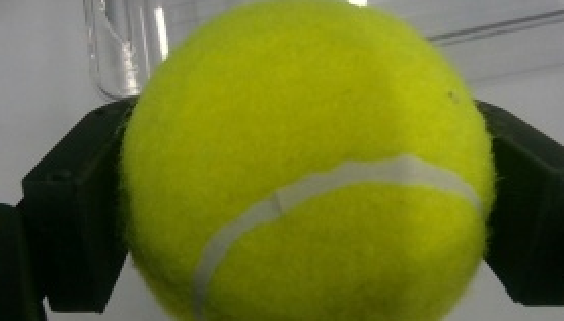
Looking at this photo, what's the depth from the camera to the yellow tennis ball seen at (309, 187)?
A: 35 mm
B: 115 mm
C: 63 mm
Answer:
C: 63 mm
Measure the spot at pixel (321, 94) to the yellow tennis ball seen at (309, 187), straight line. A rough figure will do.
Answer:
14 mm
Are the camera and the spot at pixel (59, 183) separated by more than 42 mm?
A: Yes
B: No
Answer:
A: Yes
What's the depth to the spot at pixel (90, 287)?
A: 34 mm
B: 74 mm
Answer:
B: 74 mm
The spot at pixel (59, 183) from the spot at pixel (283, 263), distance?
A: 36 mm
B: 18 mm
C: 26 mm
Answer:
A: 36 mm
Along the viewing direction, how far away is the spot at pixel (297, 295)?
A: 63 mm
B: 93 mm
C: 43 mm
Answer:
A: 63 mm
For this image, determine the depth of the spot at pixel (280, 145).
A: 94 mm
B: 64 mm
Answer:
B: 64 mm
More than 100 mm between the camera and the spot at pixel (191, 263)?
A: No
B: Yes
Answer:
A: No
